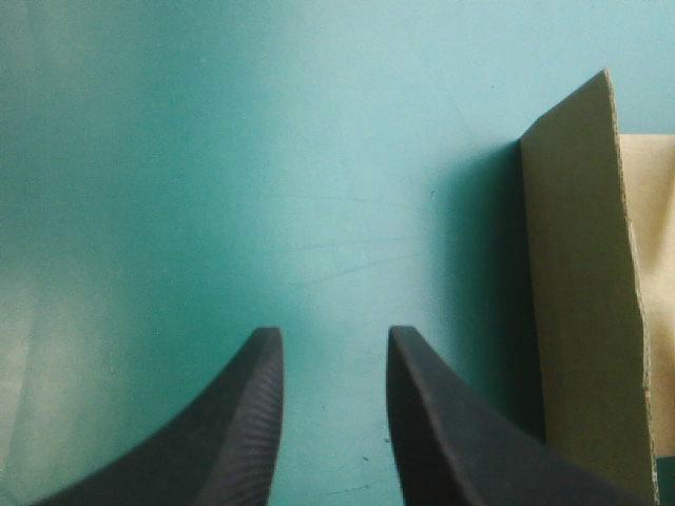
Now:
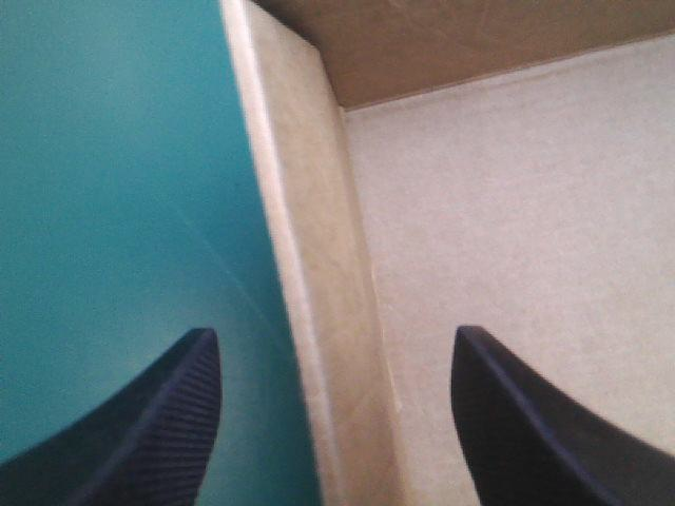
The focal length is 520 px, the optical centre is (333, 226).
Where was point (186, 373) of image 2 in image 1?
on the gripper
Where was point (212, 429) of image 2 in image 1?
on the gripper
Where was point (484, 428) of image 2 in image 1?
on the gripper
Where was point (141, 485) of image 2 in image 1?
on the gripper
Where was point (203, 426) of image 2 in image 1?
on the gripper
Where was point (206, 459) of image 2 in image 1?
on the gripper
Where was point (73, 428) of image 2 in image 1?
on the gripper
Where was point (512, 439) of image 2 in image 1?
on the gripper
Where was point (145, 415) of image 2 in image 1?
on the gripper
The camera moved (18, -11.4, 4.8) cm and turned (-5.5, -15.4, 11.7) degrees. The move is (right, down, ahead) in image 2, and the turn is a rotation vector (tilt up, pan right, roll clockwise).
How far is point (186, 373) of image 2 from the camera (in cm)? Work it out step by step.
In image 1: it moves with the camera, so can't triangulate
Estimated depth: about 9.5 cm
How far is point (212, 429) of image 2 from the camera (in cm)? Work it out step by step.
In image 1: it moves with the camera, so can't triangulate
Estimated depth: about 11.2 cm
